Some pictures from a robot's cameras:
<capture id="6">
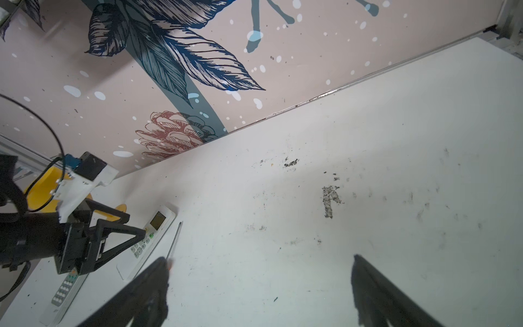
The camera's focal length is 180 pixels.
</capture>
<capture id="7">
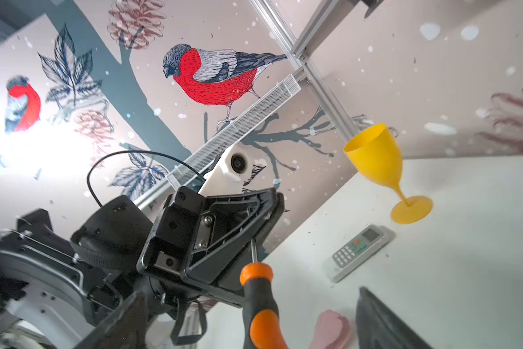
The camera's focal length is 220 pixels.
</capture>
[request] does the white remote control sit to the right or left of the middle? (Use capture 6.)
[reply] Left.
